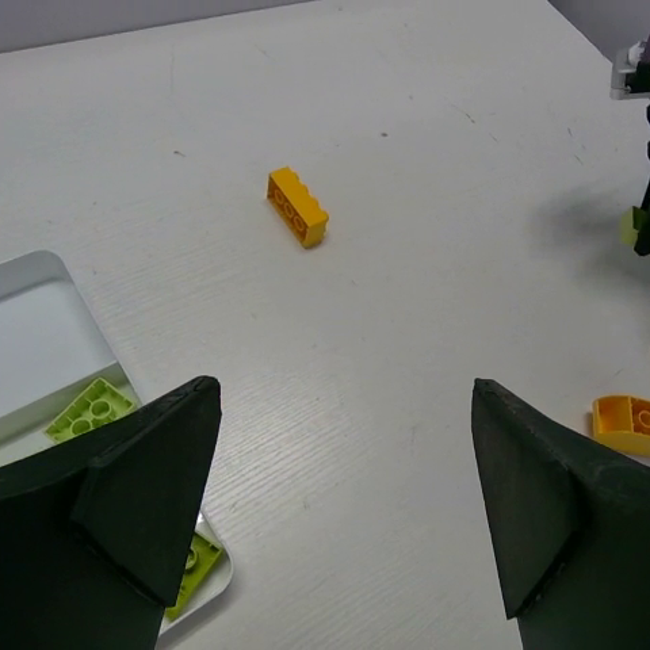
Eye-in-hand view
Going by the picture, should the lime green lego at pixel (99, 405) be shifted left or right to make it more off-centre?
Left
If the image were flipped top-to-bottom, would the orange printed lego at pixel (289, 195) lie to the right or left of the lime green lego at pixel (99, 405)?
Right
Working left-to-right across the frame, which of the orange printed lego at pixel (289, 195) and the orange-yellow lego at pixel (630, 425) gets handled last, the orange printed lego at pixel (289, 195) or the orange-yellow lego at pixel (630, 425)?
The orange-yellow lego
